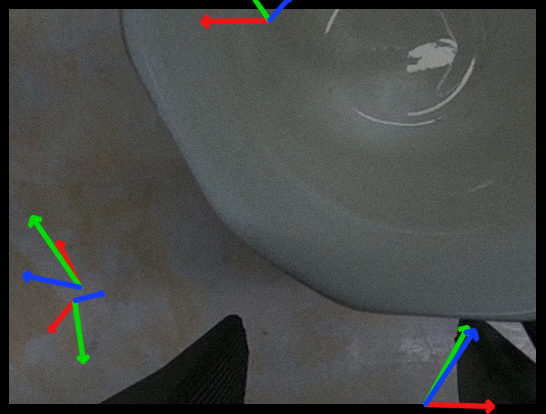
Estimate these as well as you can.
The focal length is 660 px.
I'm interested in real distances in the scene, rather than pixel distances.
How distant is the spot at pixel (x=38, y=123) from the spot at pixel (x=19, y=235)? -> Roughly 3.6 cm
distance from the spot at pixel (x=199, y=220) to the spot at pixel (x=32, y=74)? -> Roughly 6.6 cm
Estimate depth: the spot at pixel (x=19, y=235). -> Roughly 21.8 cm
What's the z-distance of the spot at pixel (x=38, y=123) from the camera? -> Roughly 21.1 cm
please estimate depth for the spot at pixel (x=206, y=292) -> Roughly 21.3 cm
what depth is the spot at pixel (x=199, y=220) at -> Roughly 21.0 cm
